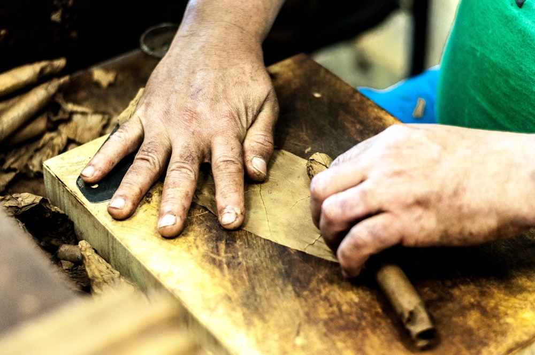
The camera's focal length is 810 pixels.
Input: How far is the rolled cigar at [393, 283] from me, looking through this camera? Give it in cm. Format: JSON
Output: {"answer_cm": 54.0}
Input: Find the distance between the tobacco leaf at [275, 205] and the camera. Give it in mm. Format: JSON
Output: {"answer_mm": 620}
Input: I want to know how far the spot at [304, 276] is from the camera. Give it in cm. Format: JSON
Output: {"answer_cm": 57.1}
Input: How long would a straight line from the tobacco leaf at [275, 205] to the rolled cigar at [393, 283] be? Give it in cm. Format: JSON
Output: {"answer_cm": 12.2}
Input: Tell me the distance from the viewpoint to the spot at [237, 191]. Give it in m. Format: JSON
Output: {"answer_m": 0.608}
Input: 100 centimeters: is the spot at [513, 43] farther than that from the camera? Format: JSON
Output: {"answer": false}
